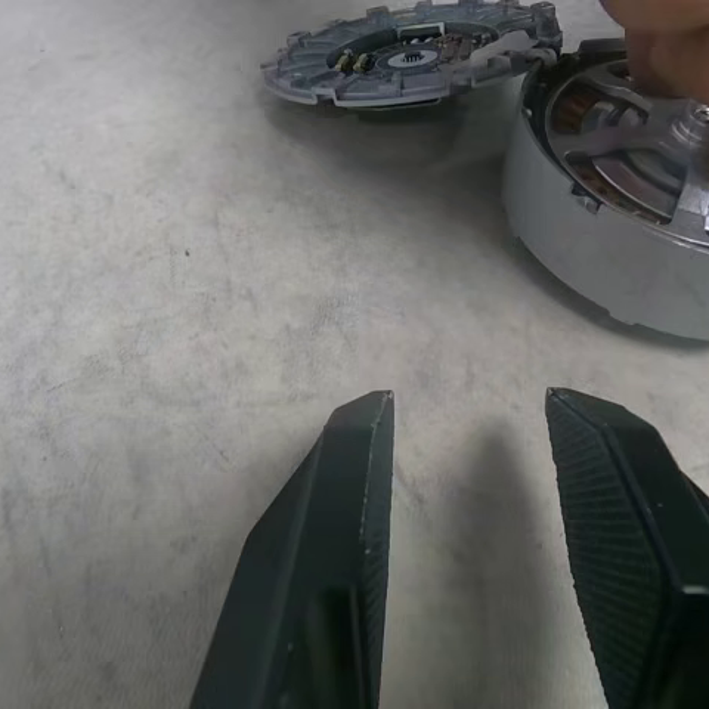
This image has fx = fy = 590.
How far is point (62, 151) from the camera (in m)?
0.157
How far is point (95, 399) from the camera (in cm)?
11.2
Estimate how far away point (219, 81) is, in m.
0.182
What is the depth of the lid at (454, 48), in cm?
16.5
